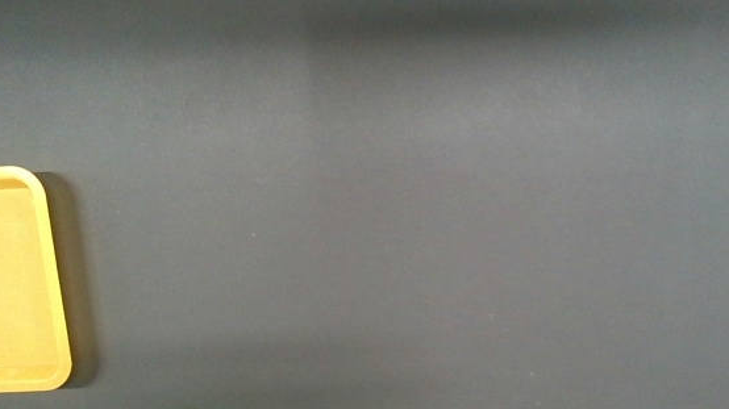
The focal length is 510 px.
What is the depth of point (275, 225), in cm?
59.2
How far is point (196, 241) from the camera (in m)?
0.599
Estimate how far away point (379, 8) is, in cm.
55.5
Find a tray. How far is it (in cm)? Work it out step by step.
Position in the image: (13, 276)
Endpoints: (23, 168), (23, 392)
Span in pixels = 392 - 168 = 224 px
Actual span ≈ 26.7 cm
Distance = focal length × actual span / span in pixels = 510 × 26.7 / 224 = 60.8 cm
